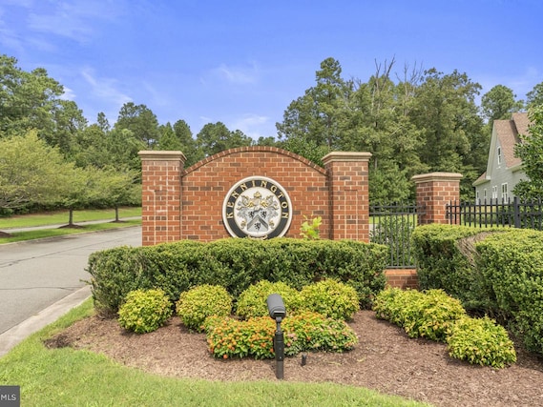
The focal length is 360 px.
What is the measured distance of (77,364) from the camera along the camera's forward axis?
3.57 metres

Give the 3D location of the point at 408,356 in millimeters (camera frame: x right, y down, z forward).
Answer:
(1427, 1589, 3823)

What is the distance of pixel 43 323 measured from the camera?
17.4 ft

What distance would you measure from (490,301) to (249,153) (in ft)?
14.0

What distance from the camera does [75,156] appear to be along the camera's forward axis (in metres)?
45.6

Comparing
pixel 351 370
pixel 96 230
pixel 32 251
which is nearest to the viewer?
pixel 351 370

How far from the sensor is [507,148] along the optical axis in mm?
26020

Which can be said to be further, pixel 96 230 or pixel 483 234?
pixel 96 230

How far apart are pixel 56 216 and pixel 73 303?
1453 inches

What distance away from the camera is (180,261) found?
5035mm

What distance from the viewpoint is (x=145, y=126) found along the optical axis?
3086 inches

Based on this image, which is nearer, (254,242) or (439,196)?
(254,242)

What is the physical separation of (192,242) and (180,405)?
9.23ft

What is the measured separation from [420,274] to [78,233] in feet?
71.5

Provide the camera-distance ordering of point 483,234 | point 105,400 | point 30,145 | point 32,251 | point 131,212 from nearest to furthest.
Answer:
1. point 105,400
2. point 483,234
3. point 32,251
4. point 30,145
5. point 131,212

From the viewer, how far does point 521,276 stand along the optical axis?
357cm

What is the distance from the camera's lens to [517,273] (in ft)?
12.0

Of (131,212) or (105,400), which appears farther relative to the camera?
(131,212)

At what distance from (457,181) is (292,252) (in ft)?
13.0

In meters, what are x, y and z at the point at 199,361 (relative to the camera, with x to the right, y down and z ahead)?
(-0.73, 1.62, 3.69)

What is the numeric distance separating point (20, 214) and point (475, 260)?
4336 cm

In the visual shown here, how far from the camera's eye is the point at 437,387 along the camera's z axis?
3.17 m

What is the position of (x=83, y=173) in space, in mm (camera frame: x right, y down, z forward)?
(-13573, -2133, 25733)
